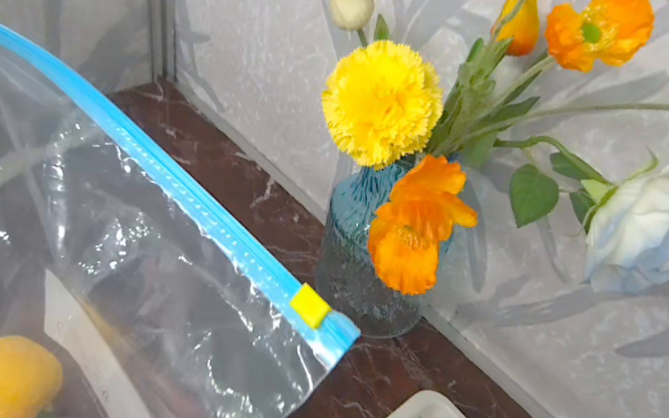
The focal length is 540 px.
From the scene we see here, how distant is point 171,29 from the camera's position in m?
0.83

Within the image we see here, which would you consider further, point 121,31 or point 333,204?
point 121,31

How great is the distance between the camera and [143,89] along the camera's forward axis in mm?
808

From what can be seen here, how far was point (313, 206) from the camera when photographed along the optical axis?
2.274 feet

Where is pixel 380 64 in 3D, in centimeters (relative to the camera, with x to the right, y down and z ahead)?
(2.8, -8.6, 34.6)

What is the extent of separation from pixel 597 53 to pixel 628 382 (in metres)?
0.33

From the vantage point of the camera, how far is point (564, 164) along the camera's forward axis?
40.2cm

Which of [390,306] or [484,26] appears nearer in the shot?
[484,26]

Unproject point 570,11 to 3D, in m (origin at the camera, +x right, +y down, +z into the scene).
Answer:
(0.116, -0.092, 0.273)

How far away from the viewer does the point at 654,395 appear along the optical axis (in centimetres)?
48.0

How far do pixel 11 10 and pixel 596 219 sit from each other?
72.4cm

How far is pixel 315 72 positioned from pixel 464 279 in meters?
0.28

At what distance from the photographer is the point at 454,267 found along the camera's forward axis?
1.941 feet

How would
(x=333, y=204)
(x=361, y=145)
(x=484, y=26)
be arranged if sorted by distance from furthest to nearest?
(x=333, y=204) → (x=484, y=26) → (x=361, y=145)

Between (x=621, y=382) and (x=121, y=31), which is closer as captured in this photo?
(x=621, y=382)

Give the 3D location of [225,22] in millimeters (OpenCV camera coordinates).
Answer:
(-153, -241, 738)

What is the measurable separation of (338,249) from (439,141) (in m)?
0.17

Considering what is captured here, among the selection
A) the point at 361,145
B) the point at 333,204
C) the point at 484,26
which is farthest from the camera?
the point at 333,204

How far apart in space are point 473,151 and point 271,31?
365 millimetres

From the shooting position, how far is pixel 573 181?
1.373 ft

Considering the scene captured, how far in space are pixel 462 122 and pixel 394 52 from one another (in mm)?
82

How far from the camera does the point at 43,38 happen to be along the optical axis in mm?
734

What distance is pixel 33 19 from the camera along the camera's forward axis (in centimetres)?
70.9
